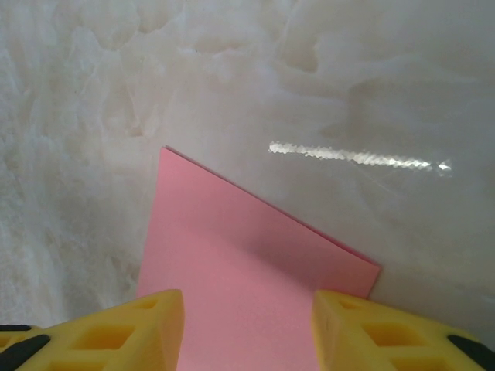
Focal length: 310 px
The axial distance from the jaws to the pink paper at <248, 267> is 18mm.
